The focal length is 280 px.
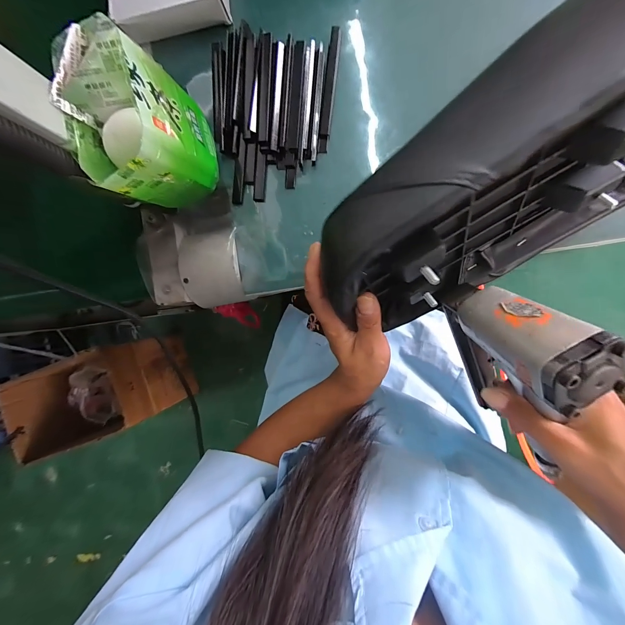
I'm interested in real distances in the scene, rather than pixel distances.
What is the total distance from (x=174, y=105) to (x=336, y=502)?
13.10 inches

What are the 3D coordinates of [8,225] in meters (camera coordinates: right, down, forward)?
(-0.880, -0.252, 0.822)

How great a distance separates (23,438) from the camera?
2.893 ft

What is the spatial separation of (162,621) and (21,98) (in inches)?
12.71

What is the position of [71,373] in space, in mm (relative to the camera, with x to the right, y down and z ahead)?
(-822, 207, 968)

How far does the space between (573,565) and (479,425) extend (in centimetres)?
20.9

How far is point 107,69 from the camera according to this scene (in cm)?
20.8

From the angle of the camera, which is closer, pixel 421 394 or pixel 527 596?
pixel 527 596

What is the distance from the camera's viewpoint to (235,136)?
12.35 inches

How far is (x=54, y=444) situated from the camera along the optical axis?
0.914 meters

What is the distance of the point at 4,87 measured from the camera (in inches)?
6.96

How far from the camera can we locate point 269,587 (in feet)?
0.512

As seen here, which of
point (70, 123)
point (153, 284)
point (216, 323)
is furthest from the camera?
point (216, 323)

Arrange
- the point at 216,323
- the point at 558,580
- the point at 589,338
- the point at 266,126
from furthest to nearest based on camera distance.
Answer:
the point at 216,323 > the point at 266,126 > the point at 558,580 > the point at 589,338

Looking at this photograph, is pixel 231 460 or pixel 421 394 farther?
pixel 421 394

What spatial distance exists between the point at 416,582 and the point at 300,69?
1.434 feet

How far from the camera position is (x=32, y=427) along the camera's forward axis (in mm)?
912

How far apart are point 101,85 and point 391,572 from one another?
376 millimetres

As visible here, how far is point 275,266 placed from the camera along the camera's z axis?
1.082ft

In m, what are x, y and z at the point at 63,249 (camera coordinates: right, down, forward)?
(-0.641, -0.162, 0.730)

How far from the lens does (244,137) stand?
12.26 inches

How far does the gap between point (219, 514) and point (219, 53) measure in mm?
456
